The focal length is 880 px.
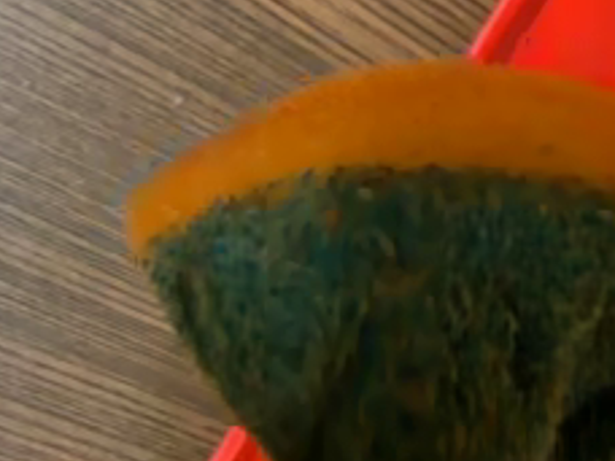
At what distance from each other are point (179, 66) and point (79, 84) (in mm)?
20

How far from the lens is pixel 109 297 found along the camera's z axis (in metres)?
0.196

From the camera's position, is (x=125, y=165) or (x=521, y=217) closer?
(x=521, y=217)

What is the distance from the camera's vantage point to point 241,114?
189 mm

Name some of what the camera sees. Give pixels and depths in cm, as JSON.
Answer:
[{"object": "green-and-yellow sponge", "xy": [467, 287], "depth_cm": 6.8}]

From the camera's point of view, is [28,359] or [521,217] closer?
[521,217]

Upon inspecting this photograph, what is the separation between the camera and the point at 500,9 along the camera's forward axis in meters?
0.189

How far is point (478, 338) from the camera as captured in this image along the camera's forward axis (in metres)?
0.069

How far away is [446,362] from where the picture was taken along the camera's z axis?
69 mm

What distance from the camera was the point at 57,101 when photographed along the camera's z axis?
7.22 inches

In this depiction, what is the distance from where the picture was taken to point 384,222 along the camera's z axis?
69 millimetres

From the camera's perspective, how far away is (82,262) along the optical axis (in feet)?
0.634

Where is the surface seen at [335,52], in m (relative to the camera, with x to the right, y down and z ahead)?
(0.006, -0.038, 0.188)

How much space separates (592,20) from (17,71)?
0.404 feet

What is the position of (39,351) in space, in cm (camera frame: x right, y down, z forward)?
(-5.6, 2.5, 19.7)

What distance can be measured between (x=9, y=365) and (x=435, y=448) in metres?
0.147
